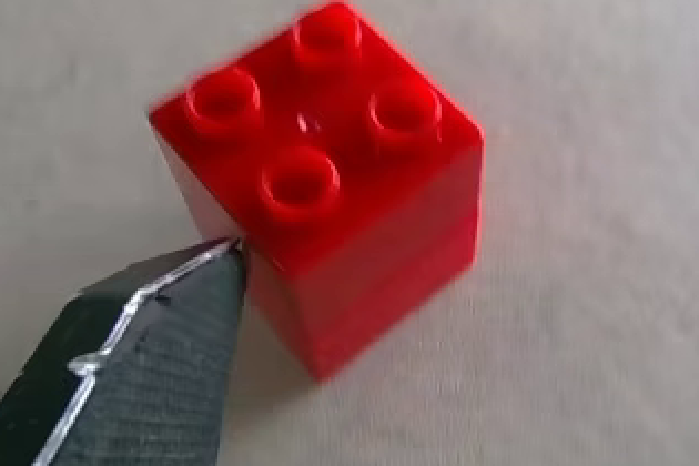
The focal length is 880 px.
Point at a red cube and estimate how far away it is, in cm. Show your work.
Position in the image: (316, 147)
Edges: (245, 239), (436, 87)
Size in the image = √((436 - 245)² + (239 - 87)²) = 244 px
True size ≈ 2.9 cm
Distance = focal length · true size / size in the image = 880 · 2.9 / 244 = 10.5 cm
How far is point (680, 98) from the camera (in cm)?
16.3
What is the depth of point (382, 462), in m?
0.126
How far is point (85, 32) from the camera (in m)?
0.163
